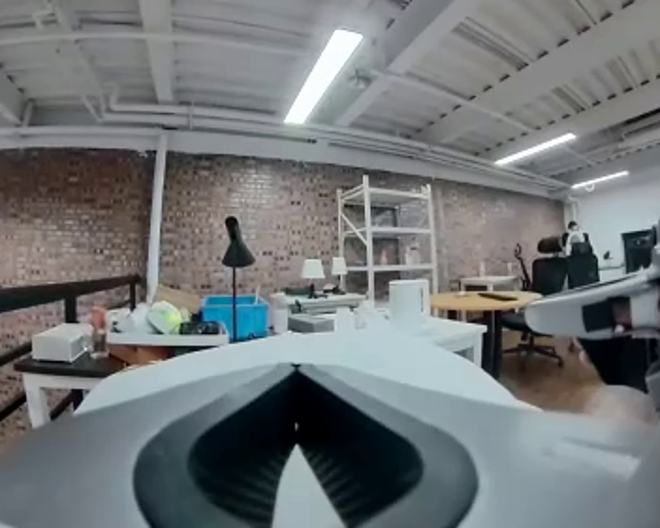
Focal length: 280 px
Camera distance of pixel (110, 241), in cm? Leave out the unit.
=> 244.5
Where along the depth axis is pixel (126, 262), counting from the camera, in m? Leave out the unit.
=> 2.523
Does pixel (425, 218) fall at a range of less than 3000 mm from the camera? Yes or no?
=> No
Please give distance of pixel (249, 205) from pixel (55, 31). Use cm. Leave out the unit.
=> 252.4
